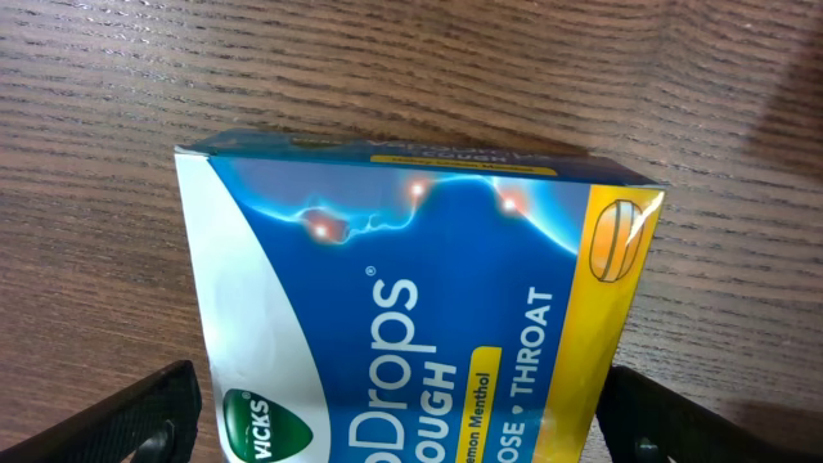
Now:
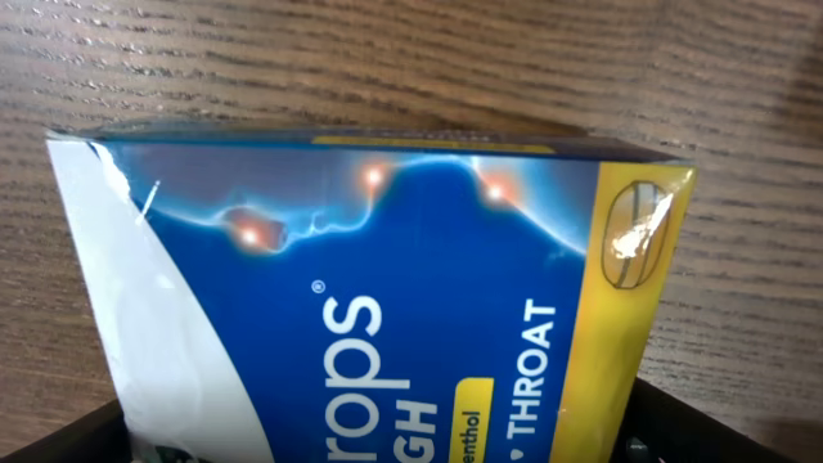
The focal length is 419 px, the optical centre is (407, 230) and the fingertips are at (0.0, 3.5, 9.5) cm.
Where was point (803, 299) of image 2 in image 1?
[769, 298]
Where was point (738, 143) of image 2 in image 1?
[716, 165]
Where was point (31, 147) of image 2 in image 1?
[129, 148]
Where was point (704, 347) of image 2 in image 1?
[683, 337]
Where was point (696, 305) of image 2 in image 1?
[677, 300]
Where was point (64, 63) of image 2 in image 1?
[162, 82]
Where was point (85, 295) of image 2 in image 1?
[162, 271]
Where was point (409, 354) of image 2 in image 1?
[437, 324]
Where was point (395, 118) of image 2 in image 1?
[428, 135]
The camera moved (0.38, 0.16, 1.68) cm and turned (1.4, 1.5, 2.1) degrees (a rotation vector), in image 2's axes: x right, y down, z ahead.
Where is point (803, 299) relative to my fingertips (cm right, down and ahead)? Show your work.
Same point in image 1: (769, 298)
Lens distortion: small
With the camera's turn undone = (769, 298) rotated by (-1.4, -1.5, -2.1) degrees = (754, 294)
Disparity in x = 754 - 803 = -49 px
Pixels from centre = 754 - 407 = 347 px
Depth = (focal length * move right - pixels from centre * move ahead) / disparity = (419 * 0.38 - 347 * 1.68) / (-49) = (159.22 - 582.96) / (-49) = -423.74 / (-49) = 8.6 cm
Right of the camera = (x - centre x) * depth / focal length = (803 - 407) * 8.6 / 419 = 8.1 cm
Down from the camera = (y - centre y) * depth / focal length = (299 - 230) * 8.6 / 419 = 1.4 cm
Offset = (right, down, depth) - fingertips = (8.1, 1.4, 8.6) - (0.0, 3.5, 9.5) = (8.1, -2.1, -0.9) cm
Would closing now pinch that exact spot? no
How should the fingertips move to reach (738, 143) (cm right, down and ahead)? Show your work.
Same point in image 1: (716, 165)
Lens distortion: small
With the camera's turn undone = (716, 165) rotated by (-1.4, -1.5, -2.1) degrees = (696, 166)
Disparity in x = 696 - 738 = -42 px
Pixels from centre = 696 - 407 = 289 px
Depth = (focal length * move right - pixels from centre * move ahead) / disparity = (419 * 0.38 - 289 * 1.68) / (-42) = (159.22 - 485.52) / (-42) = -326.3 / (-42) = 7.8 cm
Right of the camera = (x - centre x) * depth / focal length = (738 - 407) * 7.8 / 419 = 6.2 cm
Down from the camera = (y - centre y) * depth / focal length = (143 - 230) * 7.8 / 419 = -1.6 cm
Offset = (right, down, depth) - fingertips = (6.2, -1.6, 7.8) - (0.0, 3.5, 9.5) = (6.2, -5.1, -1.7) cm
Would closing now pinch that exact spot? no
